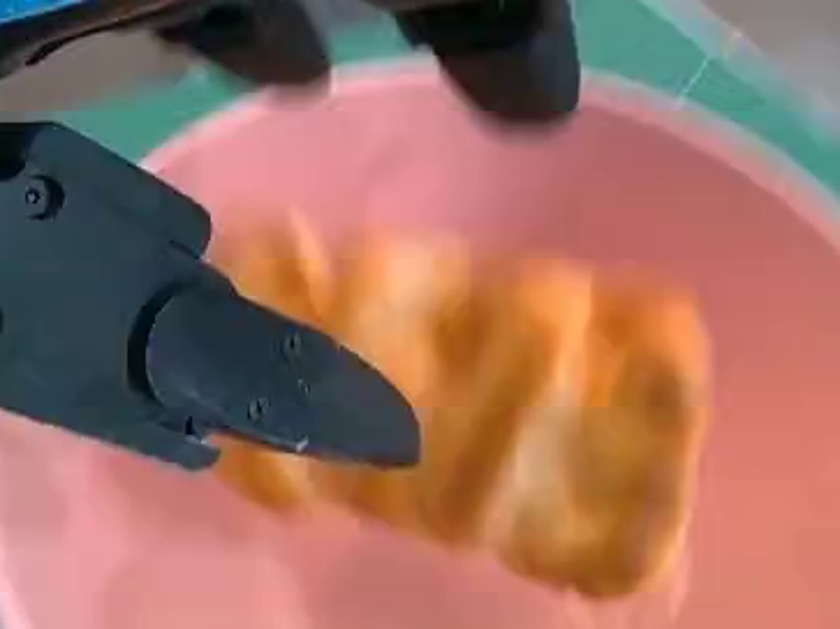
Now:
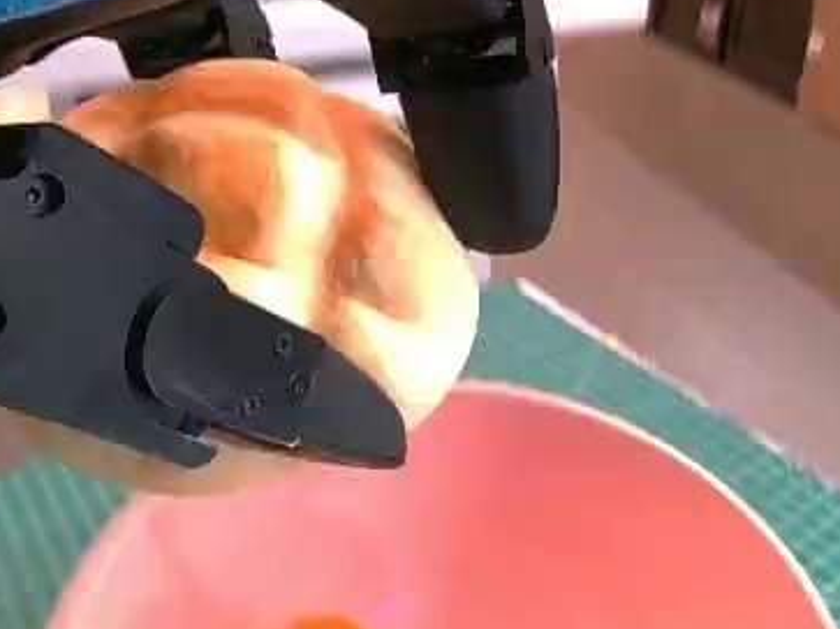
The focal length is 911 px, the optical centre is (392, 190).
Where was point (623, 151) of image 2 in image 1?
out of view
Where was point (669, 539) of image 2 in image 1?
[764, 280]
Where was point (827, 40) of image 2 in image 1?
out of view
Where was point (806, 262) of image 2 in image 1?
out of view
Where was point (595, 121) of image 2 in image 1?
out of view
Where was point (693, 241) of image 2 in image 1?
out of view
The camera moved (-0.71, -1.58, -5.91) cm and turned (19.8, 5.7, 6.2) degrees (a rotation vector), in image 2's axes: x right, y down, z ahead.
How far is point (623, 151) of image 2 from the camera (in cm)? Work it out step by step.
Match in image 1: out of view, so can't triangulate
Depth ≈ 236.4 cm
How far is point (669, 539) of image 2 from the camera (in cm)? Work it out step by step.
Match in image 1: (764, 280)
Lens distortion: small
Corrected for the turn = (764, 280) rotated by (-19.8, -5.7, -6.2) degrees = (715, 572)
Shift in x = 715 − 669 = 46 px
Pixels from centre = 715 − 392 = 323 px
Depth = (focal length × move right − pixels from centre × move ahead) ÷ shift = (911 × (-0.71) − 323 × (-5.91)) ÷ 46 = (-646.81 − (-1908.93)) ÷ 46 = 1262.12 ÷ 46 = 27.4 cm
